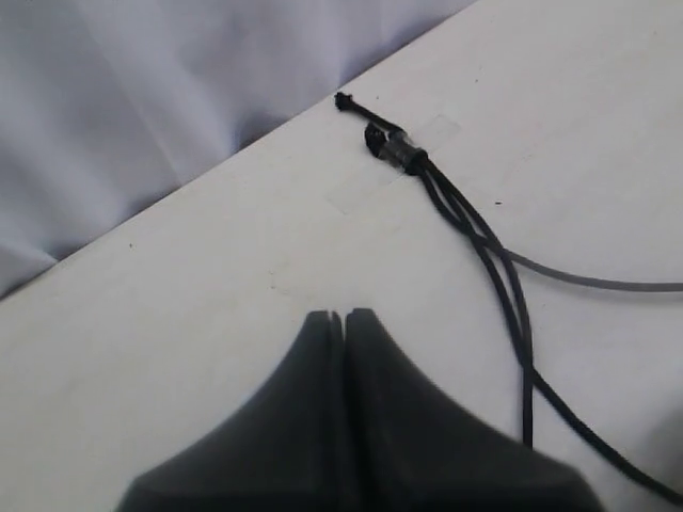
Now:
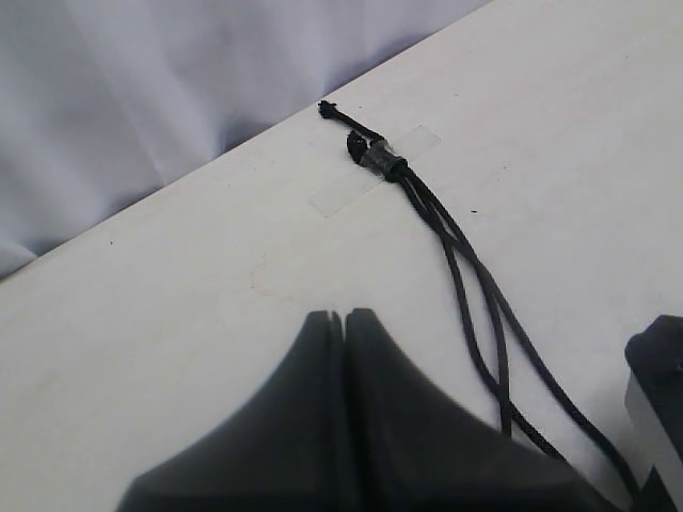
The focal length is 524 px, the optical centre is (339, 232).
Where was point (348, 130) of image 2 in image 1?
[365, 122]
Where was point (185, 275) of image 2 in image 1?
[203, 277]
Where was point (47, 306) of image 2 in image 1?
[68, 311]
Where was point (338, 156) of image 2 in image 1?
[356, 149]
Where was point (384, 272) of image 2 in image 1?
[406, 269]
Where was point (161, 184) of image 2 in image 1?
[178, 183]
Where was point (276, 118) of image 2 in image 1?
[293, 112]
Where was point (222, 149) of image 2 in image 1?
[238, 146]
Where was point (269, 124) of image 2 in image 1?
[285, 118]
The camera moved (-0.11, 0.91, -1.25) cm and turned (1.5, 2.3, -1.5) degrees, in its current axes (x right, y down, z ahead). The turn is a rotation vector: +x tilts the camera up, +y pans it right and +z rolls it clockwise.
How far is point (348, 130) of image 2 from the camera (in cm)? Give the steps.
Match in image 1: (365, 122)
Lens distortion: small
With the camera's turn undone = (365, 122) rotated by (-1.5, -2.3, 1.5) degrees = (347, 137)
Shift in y = 137 − 130 = 7 px, too small to triangulate
Depth ≈ 54.0 cm
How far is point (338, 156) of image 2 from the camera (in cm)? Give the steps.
Match in image 1: (356, 149)
Lens distortion: small
With the camera's turn undone = (356, 149) rotated by (-1.5, -2.3, 1.5) degrees = (337, 163)
Shift in y = 163 − 156 = 7 px, too small to triangulate
Depth ≈ 52.3 cm
